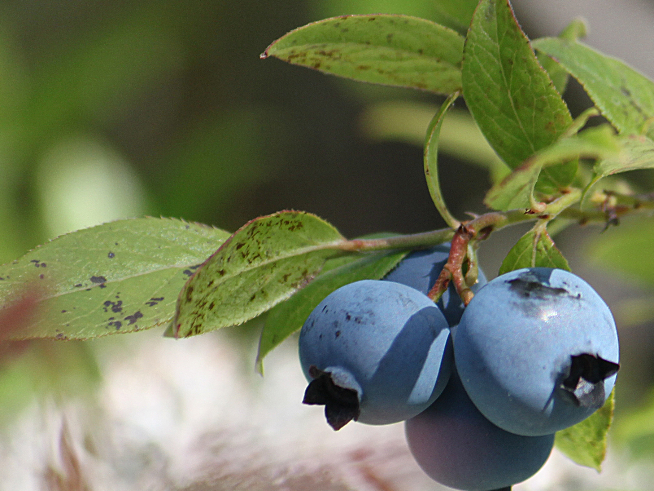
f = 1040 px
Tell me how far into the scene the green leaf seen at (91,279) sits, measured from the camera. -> 6.5 centimeters
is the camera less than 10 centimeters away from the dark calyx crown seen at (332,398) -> yes
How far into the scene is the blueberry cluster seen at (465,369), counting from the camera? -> 6.3 centimeters
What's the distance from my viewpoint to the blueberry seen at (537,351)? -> 6.1 centimeters
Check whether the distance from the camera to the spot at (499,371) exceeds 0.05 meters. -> yes
